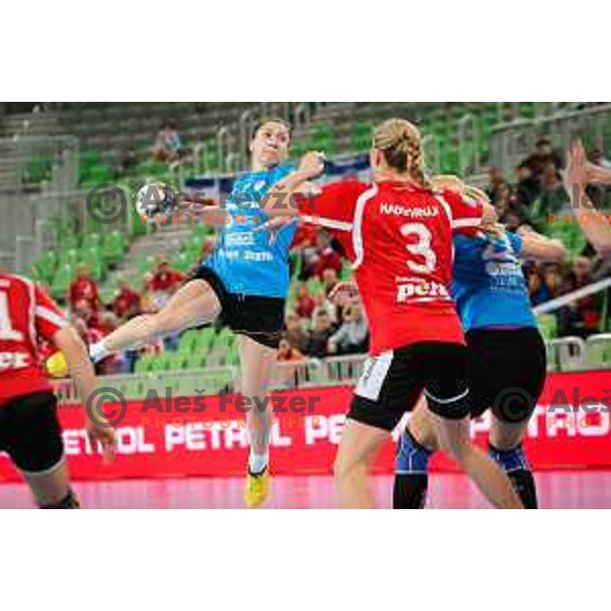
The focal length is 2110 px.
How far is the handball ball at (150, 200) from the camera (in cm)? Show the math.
Opposite edges: (149, 183), (149, 218)
Actual size ≈ 19.9 cm
Size in pixels = 218 − 183 = 35 px
Distance from the camera = focal length × actual size ÷ size in pixels = 2110 × 19.9 ÷ 35 = 1199.7 cm
